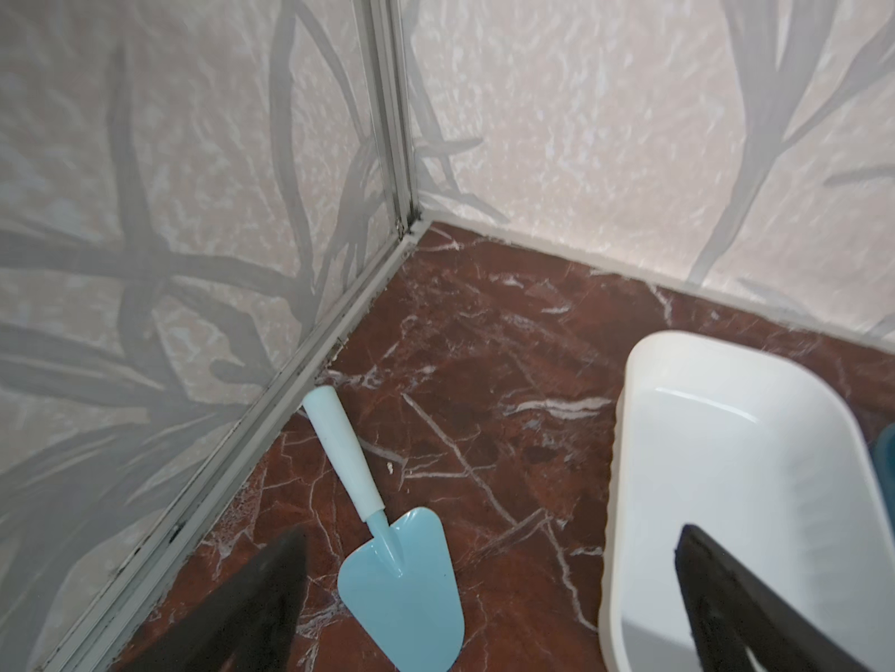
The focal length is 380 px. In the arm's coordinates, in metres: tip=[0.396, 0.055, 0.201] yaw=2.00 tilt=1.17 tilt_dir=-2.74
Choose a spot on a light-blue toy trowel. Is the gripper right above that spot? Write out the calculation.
Light-blue toy trowel: pixel (400, 581)
Spot straight below the gripper: (468, 629)
Offset right in the picture ~ -0.046 m
Offset up in the picture ~ 0.024 m
Picture right, in the arm's axes = (cos(yaw), sin(yaw)) = (cos(2.00), sin(2.00)) = (-0.416, 0.909)
Picture up, in the arm's axes = (-sin(yaw), cos(yaw)) = (-0.909, -0.416)
Move = offset right * picture right + offset up * picture up = -0.046 * (-0.416, 0.909) + 0.024 * (-0.909, -0.416) = (-0.003, -0.052) m
New position = tip + move = (0.396, 0.055) + (-0.003, -0.052) = (0.393, 0.003) m
Length of the move = sqrt((-0.003)**2 + (-0.052)**2) = 0.052 m
Lined up (within 0.02 m)? 0.052 >= 0.02, so no
